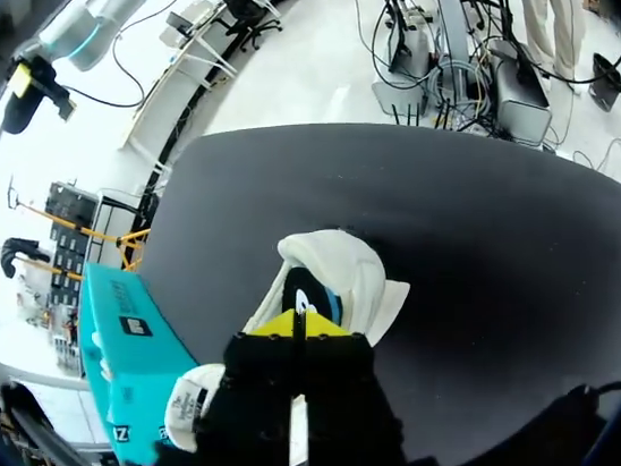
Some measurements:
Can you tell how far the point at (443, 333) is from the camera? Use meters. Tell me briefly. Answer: Looks like 0.17 m.
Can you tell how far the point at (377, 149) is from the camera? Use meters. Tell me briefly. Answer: Looks like 0.26 m.
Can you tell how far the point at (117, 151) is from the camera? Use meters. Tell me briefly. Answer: Looks like 1.99 m.
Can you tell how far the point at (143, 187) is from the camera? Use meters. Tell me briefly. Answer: Looks like 2.42 m.
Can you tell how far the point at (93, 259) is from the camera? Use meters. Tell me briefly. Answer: Looks like 1.93 m.
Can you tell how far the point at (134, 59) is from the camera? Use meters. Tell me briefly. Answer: Looks like 1.69 m.
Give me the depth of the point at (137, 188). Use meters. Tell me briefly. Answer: Roughly 2.35 m from the viewpoint.
